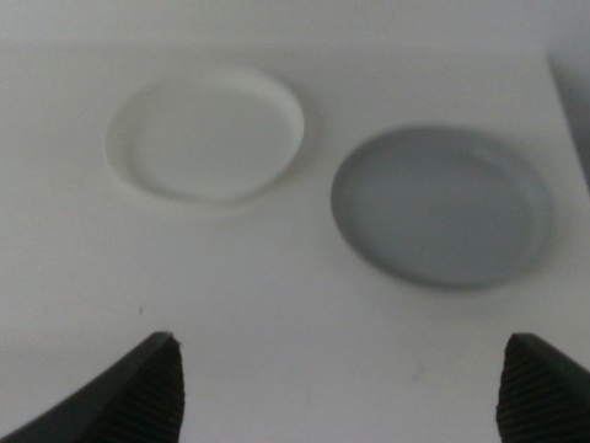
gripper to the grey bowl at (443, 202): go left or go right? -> Right.
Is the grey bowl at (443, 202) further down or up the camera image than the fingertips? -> Up.
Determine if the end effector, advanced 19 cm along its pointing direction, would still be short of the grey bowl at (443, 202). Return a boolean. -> True
